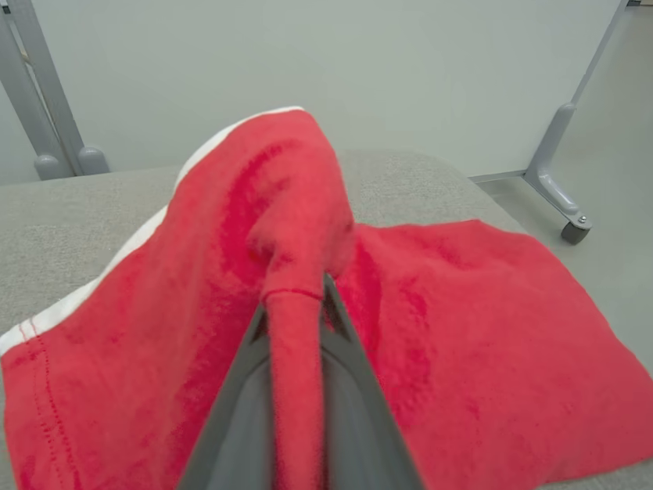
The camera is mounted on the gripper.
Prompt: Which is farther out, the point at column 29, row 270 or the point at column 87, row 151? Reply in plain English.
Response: Measured from the camera, the farther of the point at column 29, row 270 and the point at column 87, row 151 is the point at column 87, row 151.

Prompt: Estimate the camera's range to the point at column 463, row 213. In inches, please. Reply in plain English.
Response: Seen from the camera, the point at column 463, row 213 lies at a depth of 13.3 inches.

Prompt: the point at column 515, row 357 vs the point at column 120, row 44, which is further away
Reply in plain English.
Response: Between the point at column 515, row 357 and the point at column 120, row 44, the object deeper in the scene is the point at column 120, row 44.

